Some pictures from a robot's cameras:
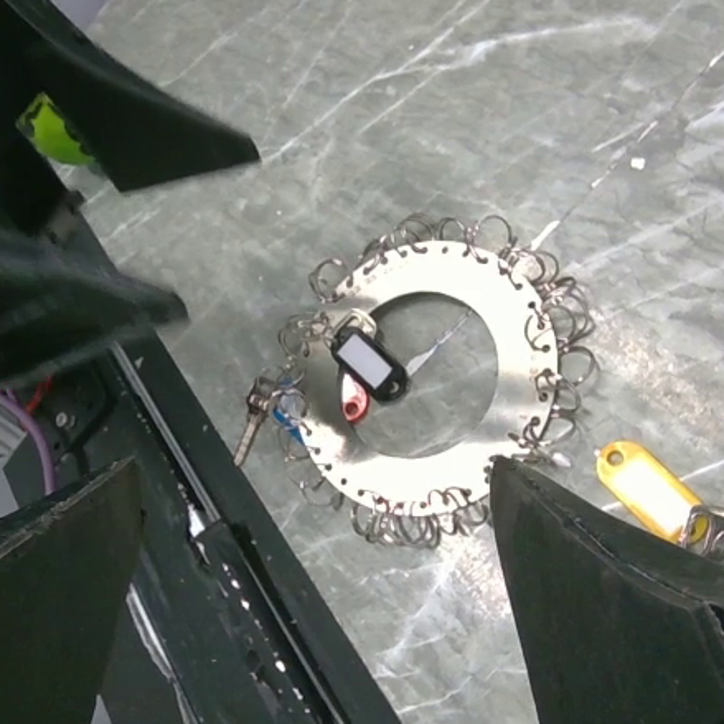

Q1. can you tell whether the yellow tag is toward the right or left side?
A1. right

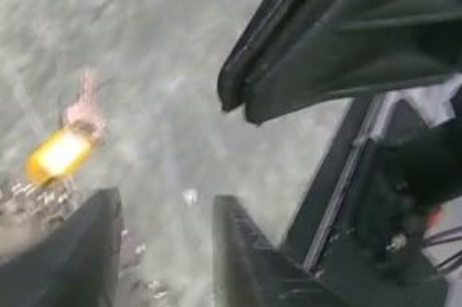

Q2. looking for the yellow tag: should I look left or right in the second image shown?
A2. left

